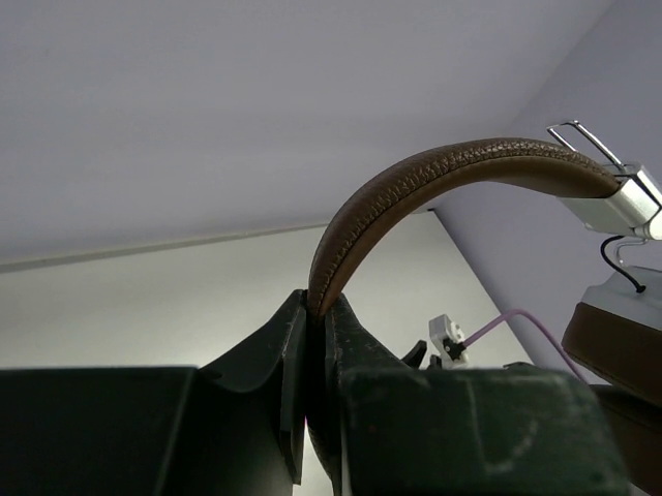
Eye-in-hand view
Estimate how far from the lens the spot at 414,222 is.
1054mm
What's the camera depth reading for the spot at 311,280?
123mm
how far away is the spot at 166,303 from the camera in this shot
681mm
